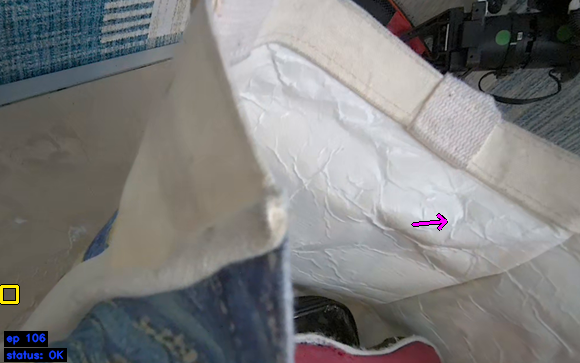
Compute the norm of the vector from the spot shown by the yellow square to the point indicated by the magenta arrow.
31.1 cm.
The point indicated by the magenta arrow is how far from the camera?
24.1 cm.
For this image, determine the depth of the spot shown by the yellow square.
26.4 cm.
